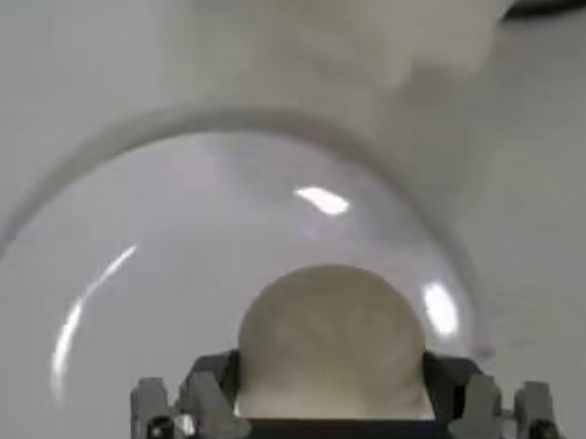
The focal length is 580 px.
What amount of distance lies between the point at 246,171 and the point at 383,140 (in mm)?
101

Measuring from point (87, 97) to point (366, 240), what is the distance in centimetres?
19.6

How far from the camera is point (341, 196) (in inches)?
14.28

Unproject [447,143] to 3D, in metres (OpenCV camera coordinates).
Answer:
(0.108, -0.053, 0.402)

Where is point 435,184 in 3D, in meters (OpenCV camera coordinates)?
(0.099, -0.024, 0.400)

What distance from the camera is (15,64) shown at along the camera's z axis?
352 mm

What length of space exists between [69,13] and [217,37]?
0.091 m

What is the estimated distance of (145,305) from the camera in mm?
358

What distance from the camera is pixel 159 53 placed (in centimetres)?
36.7

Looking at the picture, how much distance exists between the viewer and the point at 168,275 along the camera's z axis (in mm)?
360

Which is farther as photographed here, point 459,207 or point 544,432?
point 459,207

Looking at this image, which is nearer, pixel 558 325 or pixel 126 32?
pixel 126 32

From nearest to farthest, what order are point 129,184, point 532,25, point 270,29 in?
point 129,184
point 270,29
point 532,25

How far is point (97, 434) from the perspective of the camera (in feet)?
1.156

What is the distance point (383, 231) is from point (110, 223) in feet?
0.552

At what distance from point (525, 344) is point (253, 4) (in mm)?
303

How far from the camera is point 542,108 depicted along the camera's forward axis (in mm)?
416

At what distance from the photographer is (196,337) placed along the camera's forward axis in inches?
14.35

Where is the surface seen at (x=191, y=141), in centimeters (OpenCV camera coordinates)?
(-6.0, -4.6, 34.3)

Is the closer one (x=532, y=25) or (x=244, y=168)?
(x=244, y=168)

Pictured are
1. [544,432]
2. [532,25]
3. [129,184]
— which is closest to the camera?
[544,432]

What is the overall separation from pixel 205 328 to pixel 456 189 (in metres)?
0.196

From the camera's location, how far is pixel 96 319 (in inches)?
13.86
